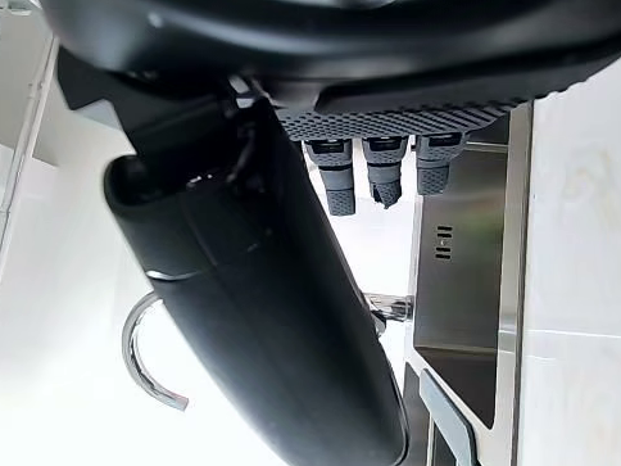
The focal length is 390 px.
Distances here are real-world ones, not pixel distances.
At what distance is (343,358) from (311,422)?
1.7 cm

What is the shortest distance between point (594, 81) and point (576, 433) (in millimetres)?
150

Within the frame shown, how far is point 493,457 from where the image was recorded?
225 mm

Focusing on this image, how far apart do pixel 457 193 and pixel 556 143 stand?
325 mm

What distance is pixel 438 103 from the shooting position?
63mm

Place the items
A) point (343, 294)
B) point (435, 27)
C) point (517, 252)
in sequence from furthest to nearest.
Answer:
1. point (517, 252)
2. point (343, 294)
3. point (435, 27)

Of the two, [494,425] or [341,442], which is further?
[494,425]

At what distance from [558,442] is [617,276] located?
7.9 cm

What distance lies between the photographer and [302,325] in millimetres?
66

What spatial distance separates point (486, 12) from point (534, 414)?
206 millimetres

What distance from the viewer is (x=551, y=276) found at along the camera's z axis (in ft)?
0.604

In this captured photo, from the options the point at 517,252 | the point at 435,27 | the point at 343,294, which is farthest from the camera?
the point at 517,252

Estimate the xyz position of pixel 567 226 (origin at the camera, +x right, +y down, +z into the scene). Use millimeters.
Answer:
(120, -3, 172)

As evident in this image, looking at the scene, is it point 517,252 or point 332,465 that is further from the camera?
point 517,252

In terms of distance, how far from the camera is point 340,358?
0.235 ft

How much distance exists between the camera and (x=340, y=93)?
0.059 meters

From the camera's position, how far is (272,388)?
0.072 metres

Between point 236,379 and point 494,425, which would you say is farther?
point 494,425

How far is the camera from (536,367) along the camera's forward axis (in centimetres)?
18.9

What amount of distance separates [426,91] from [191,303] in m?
0.049

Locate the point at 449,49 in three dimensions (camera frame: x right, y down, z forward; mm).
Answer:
(18, -24, 49)

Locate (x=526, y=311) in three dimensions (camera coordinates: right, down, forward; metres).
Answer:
(0.120, 0.044, 0.206)

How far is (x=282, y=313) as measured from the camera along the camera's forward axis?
2.52 inches
